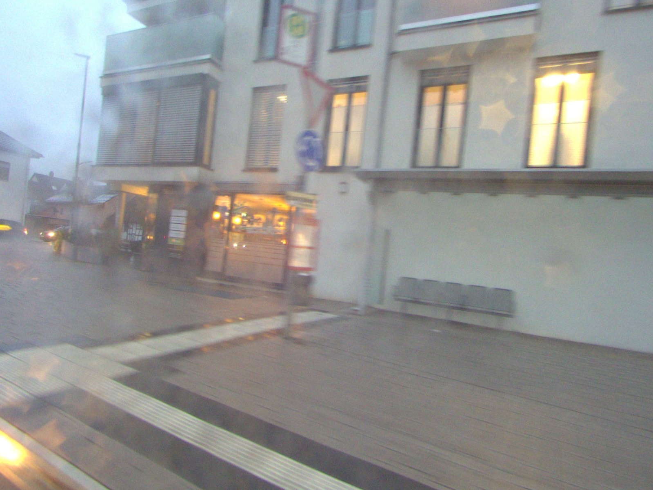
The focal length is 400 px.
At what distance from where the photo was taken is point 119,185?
14374mm

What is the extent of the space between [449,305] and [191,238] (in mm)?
8059

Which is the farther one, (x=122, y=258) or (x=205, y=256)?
(x=122, y=258)

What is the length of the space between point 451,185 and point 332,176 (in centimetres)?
363

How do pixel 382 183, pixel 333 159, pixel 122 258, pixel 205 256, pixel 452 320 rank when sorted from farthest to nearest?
pixel 122 258 → pixel 205 256 → pixel 452 320 → pixel 382 183 → pixel 333 159

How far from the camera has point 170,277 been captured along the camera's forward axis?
1286 centimetres

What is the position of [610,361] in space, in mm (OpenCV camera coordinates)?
(4731, 1869, 6894)

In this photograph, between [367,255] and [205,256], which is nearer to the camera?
[367,255]

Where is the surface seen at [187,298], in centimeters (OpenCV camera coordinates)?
(-287, 107, 819)

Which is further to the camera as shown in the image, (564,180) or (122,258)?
(122,258)

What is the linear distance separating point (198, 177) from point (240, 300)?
4.68 m

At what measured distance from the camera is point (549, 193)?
7.40 meters

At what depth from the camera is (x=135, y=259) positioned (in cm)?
1744

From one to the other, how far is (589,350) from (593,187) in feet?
10.1

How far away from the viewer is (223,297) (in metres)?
9.38

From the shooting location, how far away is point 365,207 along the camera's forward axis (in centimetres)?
1047

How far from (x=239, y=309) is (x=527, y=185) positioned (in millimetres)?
5828

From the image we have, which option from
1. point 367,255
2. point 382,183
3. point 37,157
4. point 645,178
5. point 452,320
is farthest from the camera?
point 37,157

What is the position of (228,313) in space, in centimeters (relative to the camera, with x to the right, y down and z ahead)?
(-177, 119, 715)

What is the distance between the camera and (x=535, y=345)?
25.3 feet

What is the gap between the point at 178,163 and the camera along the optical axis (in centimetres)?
1230

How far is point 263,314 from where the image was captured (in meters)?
7.49

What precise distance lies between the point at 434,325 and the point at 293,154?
5.13m
